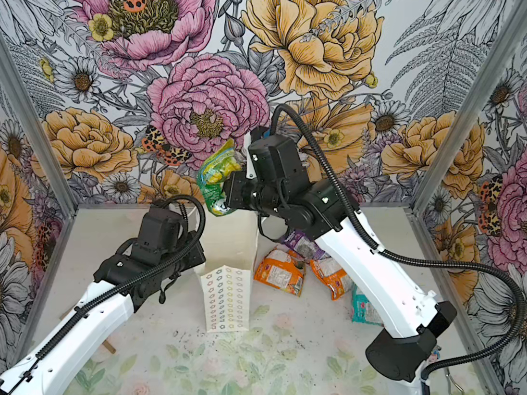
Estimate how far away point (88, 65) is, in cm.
91.7
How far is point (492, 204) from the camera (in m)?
0.94
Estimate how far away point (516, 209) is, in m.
0.86
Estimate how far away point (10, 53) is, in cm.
88.9
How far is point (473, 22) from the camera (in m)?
0.85
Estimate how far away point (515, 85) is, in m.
0.86
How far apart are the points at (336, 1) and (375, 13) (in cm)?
9.6
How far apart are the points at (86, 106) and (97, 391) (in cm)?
73.6
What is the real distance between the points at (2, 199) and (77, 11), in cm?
48.0
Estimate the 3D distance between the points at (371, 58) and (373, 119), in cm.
17.8
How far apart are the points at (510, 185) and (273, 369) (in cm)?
72.4
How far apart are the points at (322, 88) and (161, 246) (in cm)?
65.7
